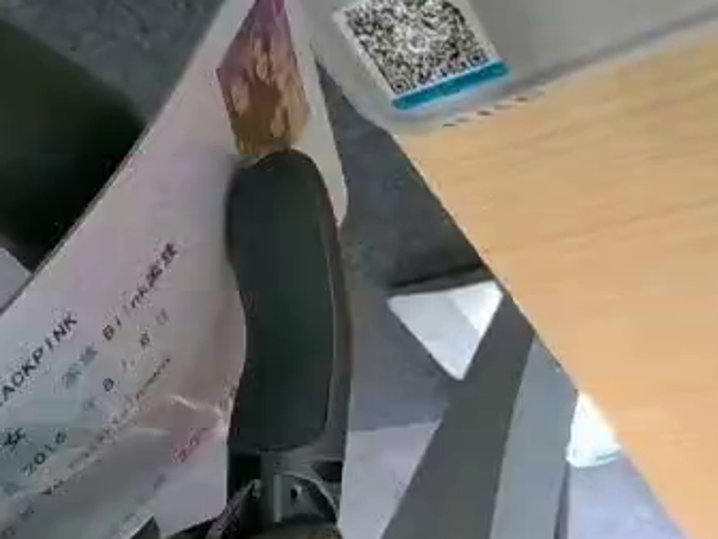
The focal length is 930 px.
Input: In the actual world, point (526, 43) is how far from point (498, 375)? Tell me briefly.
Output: They're about 1.12 meters apart.
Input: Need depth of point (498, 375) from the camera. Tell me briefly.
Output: Looks like 1.27 meters.
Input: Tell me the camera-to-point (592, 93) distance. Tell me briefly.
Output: About 0.20 meters from the camera.
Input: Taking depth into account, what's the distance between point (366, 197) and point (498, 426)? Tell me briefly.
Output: It comes to 0.36 meters.
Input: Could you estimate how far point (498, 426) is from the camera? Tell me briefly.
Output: About 1.21 meters.
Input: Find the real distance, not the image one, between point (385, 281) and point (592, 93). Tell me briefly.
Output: 1.24 meters or so.
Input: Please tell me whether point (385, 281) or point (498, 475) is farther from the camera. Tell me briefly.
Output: The more distant is point (385, 281).
